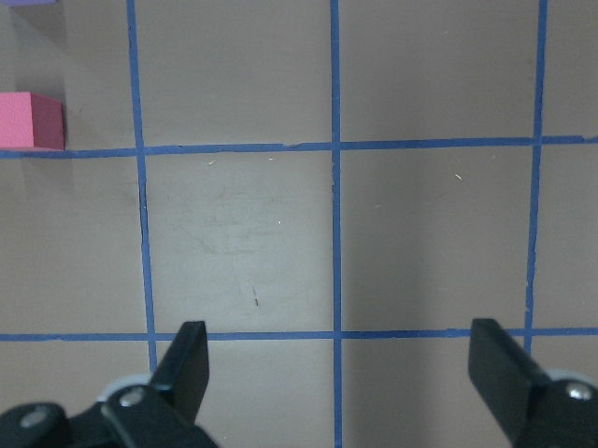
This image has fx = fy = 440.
* **lens-to-surface at [531, 50] distance:** 50.7 centimeters.
* **the surface at [566, 226] distance from viewpoint:** 53.1 centimeters.
* **the surface at [265, 146] distance from viewpoint:** 52.7 centimeters.
